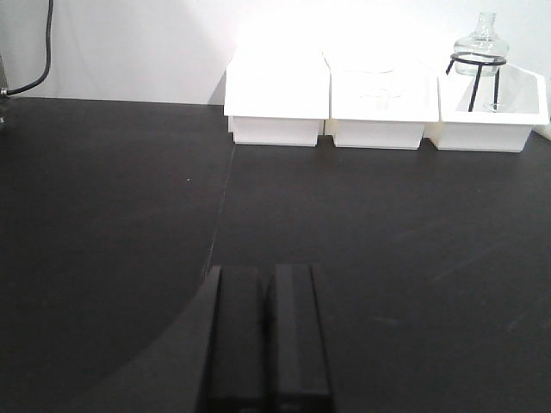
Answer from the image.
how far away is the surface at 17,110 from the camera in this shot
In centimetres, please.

77.1 cm.

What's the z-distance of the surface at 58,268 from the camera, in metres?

0.383 m.

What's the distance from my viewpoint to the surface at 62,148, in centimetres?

62.7 cm.

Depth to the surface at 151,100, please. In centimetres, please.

84.6 cm.

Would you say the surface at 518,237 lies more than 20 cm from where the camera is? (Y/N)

Y.

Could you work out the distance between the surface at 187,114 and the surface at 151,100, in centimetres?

11.1 cm.

